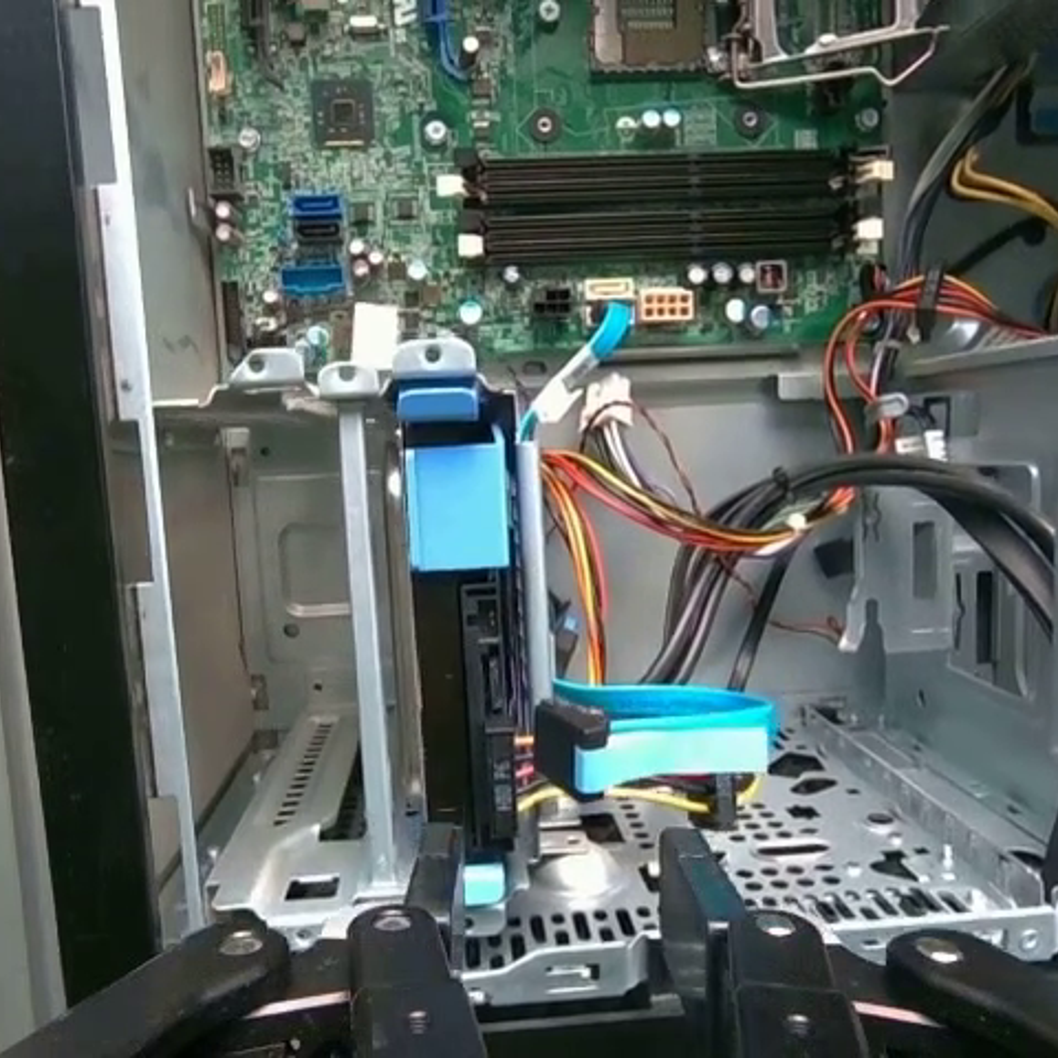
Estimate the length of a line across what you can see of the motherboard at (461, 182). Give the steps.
Real size: about 23.8 cm
Opposite edges: (210, 182), (865, 182)
Size in the image = 865 - 210 = 655 px
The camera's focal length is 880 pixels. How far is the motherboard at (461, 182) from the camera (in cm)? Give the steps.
Depth = focal length * real size / size in the image = 880 * 23.8 / 655 = 32.0 cm
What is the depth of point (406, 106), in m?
0.320
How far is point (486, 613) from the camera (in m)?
0.198
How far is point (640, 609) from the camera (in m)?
0.360
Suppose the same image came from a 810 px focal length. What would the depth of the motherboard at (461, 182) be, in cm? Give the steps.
Depth = focal length * real size / size in the image = 810 * 23.8 / 655 = 29.4 cm
